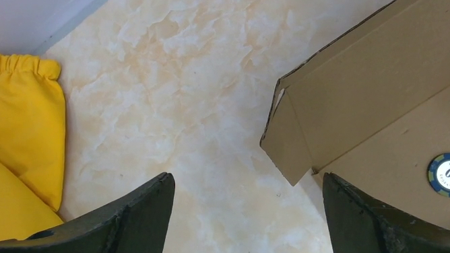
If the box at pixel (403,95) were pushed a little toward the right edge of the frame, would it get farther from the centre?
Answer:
Yes
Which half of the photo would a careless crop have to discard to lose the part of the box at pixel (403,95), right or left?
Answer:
Right
